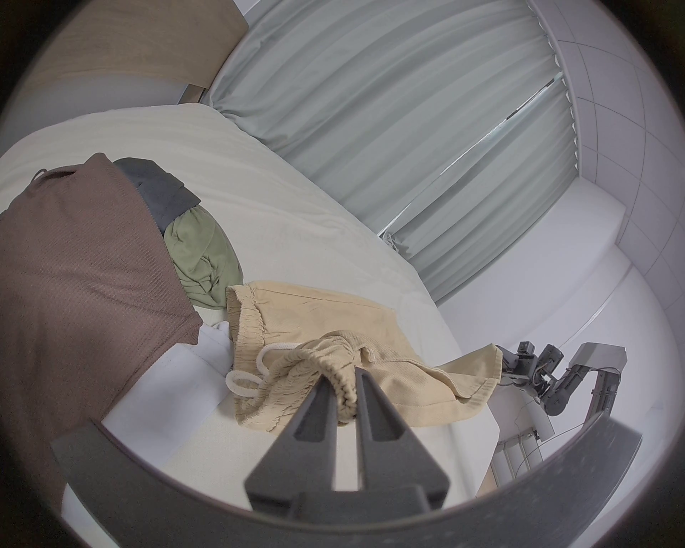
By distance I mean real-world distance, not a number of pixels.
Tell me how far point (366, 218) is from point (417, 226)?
43.0 centimetres

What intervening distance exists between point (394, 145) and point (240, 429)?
4.298 feet

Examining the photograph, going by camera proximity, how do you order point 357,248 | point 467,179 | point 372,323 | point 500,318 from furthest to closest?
1. point 500,318
2. point 467,179
3. point 357,248
4. point 372,323

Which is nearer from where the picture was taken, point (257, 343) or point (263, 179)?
point (257, 343)

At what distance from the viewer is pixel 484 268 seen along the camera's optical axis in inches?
72.03

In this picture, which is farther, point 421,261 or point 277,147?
point 421,261

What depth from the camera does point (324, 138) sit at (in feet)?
2.937

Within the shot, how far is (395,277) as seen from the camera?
2.997ft

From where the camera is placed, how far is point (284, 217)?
0.460 m

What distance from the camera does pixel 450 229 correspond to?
145.9 centimetres

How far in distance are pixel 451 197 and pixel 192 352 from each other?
1.582m

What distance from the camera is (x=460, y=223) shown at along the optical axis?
4.666 feet

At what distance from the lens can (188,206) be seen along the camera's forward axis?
20.0 centimetres

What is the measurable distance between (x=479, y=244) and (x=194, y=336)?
2122 millimetres

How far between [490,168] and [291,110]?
4.629 feet

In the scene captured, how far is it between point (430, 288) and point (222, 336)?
81.21 inches

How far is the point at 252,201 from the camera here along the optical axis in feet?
1.289

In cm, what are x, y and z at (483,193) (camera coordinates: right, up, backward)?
(114.3, 65.3, -120.4)

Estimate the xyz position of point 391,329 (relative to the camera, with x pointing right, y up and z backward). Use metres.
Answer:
(0.132, -0.147, -0.475)

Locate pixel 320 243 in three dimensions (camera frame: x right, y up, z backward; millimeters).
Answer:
(-63, 88, -519)

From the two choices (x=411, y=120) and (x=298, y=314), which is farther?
(x=411, y=120)

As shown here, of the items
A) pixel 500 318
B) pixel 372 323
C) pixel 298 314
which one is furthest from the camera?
pixel 500 318

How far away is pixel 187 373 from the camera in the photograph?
11.4cm
